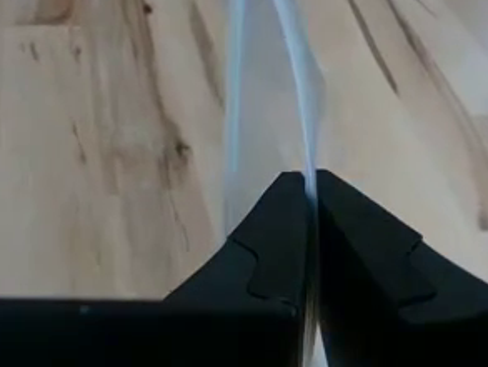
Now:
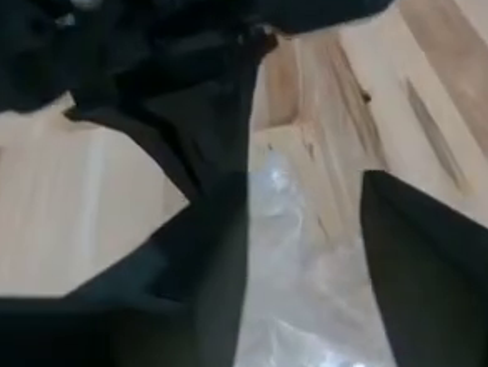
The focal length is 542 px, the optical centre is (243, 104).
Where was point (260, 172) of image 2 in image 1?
[16, 68]
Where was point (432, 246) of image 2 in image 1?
on the gripper
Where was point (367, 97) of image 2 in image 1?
[148, 9]
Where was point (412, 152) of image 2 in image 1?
[183, 68]
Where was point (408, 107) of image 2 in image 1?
[189, 25]
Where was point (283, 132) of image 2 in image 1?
[50, 32]
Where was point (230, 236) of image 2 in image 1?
on the gripper
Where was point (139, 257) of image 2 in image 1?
on the gripper
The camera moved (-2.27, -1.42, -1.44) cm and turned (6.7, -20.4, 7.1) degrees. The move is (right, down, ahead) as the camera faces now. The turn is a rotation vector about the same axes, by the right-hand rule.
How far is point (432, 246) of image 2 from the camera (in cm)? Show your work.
Same point in image 1: it moves with the camera, so can't triangulate
Estimated depth ≈ 7.2 cm
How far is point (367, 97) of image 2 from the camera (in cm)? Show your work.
Same point in image 1: (148, 9)
Lens distortion: small
Without the rotation = (148, 9) rotated by (-6.7, 20.4, -7.1) degrees = (336, 74)
Parallax in x = 336 - 367 = -31 px
Pixels from centre = 336 - 243 = 93 px
Depth = (focal length × move right - pixels from centre × move ahead) / parallax = (542 × (-2.27) - 93 × (-1.44)) / (-31) = (-1230.34 - (-133.92)) / (-31) = -1096.42 / (-31) = 35.4 cm
